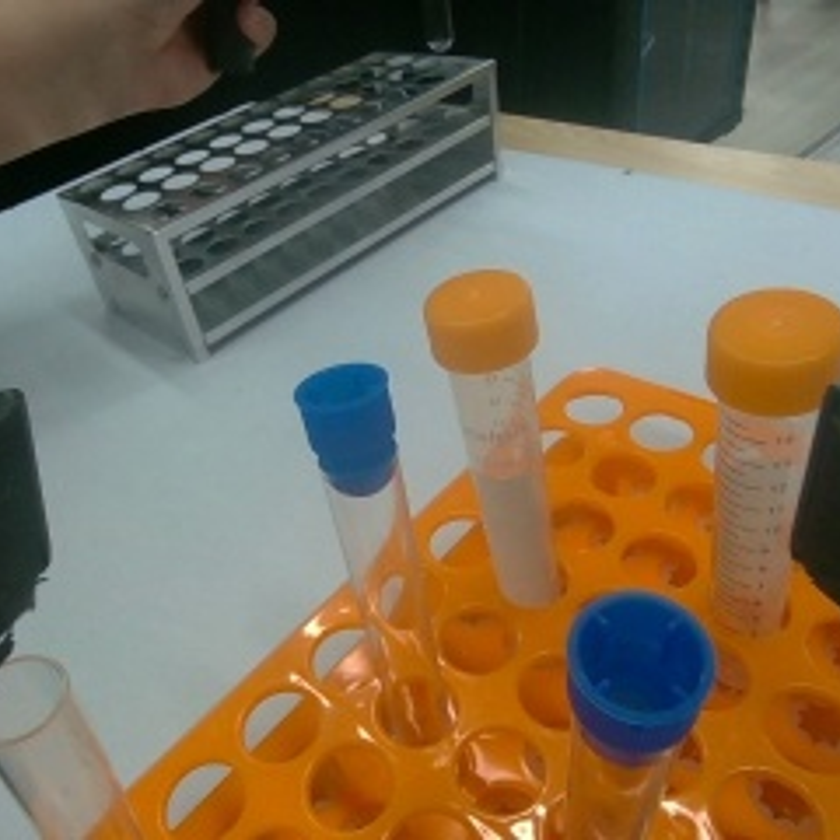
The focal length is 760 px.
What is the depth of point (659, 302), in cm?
35.8
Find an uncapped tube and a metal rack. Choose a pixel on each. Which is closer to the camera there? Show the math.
Uncapped tube: at (40, 743), depth: about 10.8 cm
Metal rack: at (299, 166), depth: about 38.3 cm
Compare the depths: 10.8 < 38.3
Answer: uncapped tube
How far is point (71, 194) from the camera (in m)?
0.399
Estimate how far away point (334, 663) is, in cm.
20.5
